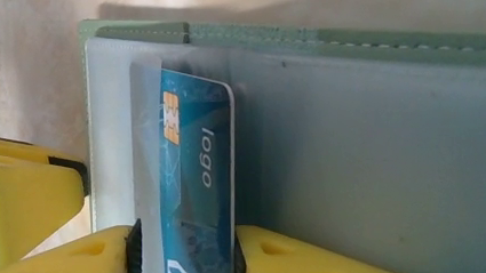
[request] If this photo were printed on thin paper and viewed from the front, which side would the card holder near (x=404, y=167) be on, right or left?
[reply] right
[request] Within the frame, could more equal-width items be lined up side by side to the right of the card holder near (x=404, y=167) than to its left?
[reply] no
